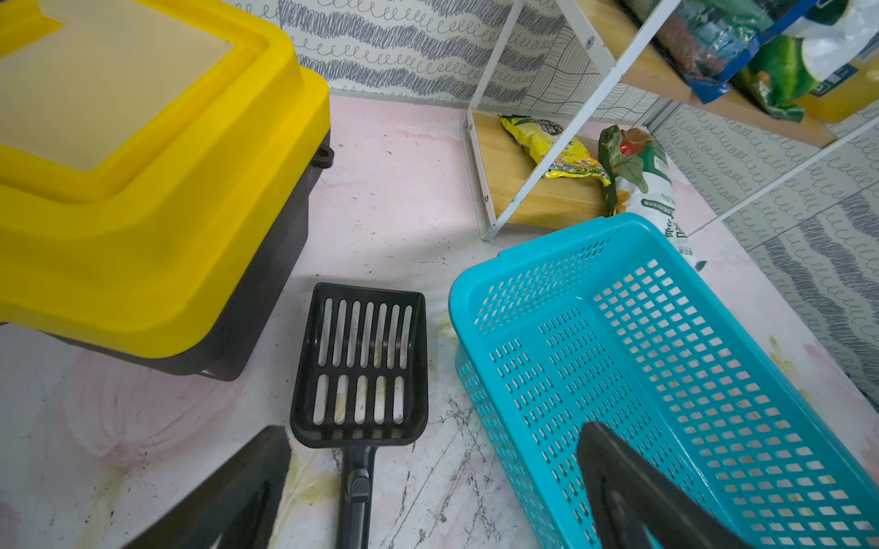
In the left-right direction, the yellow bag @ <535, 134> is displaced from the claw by 5 in to the right.
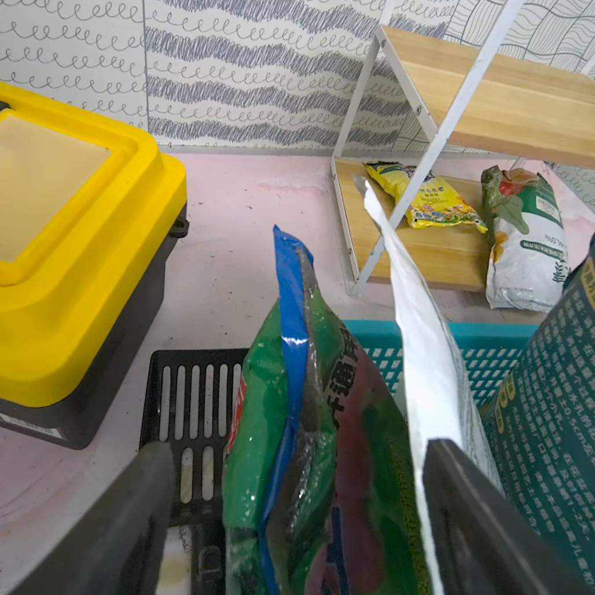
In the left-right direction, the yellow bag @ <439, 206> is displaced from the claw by 7 in to the right.
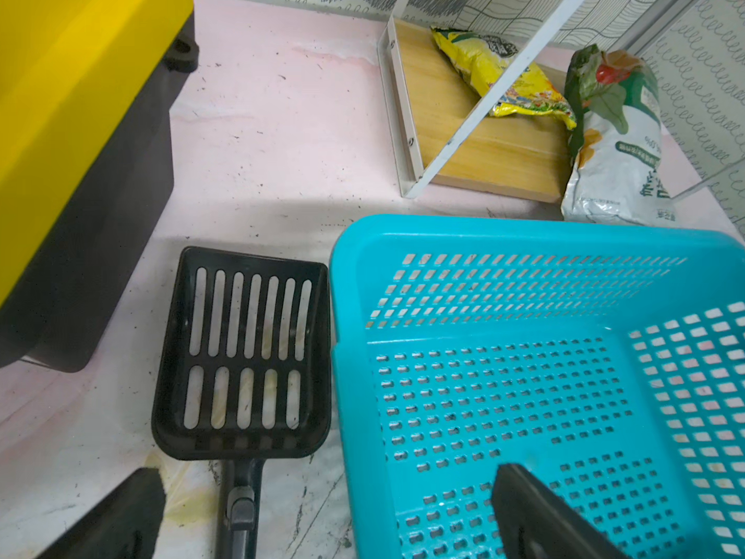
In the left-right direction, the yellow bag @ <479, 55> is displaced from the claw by 6 in to the right.
